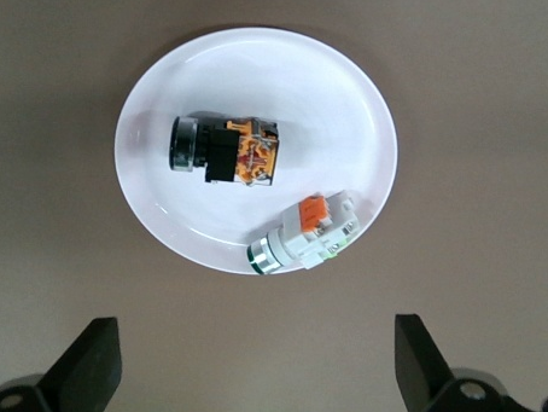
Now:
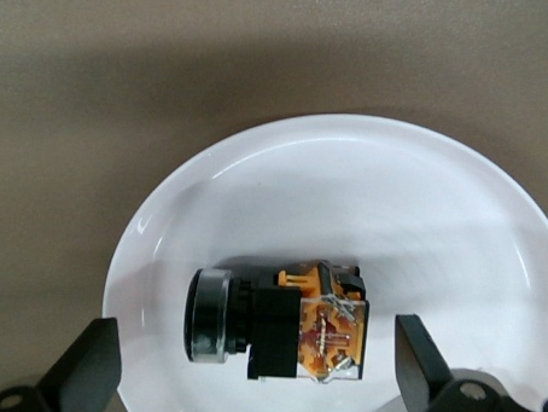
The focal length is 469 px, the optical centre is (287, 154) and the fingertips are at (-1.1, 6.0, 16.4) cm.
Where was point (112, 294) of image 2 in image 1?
[122, 128]
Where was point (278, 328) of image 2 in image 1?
[225, 152]
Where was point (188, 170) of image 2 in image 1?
[173, 55]
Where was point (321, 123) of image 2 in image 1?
[261, 32]
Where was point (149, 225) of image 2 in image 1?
[145, 88]
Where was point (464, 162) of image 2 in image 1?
[344, 65]
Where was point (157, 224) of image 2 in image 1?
[151, 87]
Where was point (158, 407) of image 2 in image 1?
[145, 201]
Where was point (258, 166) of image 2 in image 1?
[219, 54]
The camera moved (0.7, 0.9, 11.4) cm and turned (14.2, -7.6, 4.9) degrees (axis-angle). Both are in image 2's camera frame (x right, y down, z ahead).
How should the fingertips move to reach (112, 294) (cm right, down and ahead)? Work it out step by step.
Same point in image 1: (122, 128)
Lens distortion: small
Corrected for the turn = (122, 128) rotated by (-14.2, 7.6, -4.9) degrees = (190, 256)
Parallax in x = 190 - 112 = 78 px
Pixels from centre = 190 - 287 = -97 px
Depth = (focal length × move right - pixels from centre × move ahead) / parallax = (469 × 0.7 - (-97) × 11.4) / 78 = (328.3 - (-1105.8)) / 78 = 1434.1 / 78 = 18.4 cm
Right of the camera = (x - centre x) × depth / focal length = (112 - 287) × 18.4 / 469 = -6.9 cm
Down from the camera = (y - centre y) × depth / focal length = (294 - 154) × 18.4 / 469 = 5.5 cm
Offset = (right, down, depth) - fingertips = (-6.9, 5.5, 18.4) - (-1.1, 6.0, 16.4) = (-5.8, -0.5, 2.0) cm
Between the fingers? no
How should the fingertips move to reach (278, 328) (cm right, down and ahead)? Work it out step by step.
Same point in image 1: (225, 152)
Lens distortion: small
Corrected for the turn = (225, 152) rotated by (-14.2, 7.6, -4.9) degrees = (292, 273)
Parallax in y = 273 - 328 = -55 px
Pixels from centre = 273 - 154 = 119 px
Depth = (focal length × move down - pixels from centre × move ahead) / parallax = (469 × 0.9 - 119 × 11.4) / (-55) = (422.1 - 1356.6) / (-55) = -934.5 / (-55) = 17.0 cm
Right of the camera = (x - centre x) × depth / focal length = (278 - 287) × 17.0 / 469 = -0.3 cm
Down from the camera = (y - centre y) × depth / focal length = (328 - 154) × 17.0 / 469 = 6.3 cm
Offset = (right, down, depth) - fingertips = (-0.3, 6.3, 17.0) - (-1.1, 6.0, 16.4) = (0.8, 0.3, 0.6) cm
Between the fingers? maybe
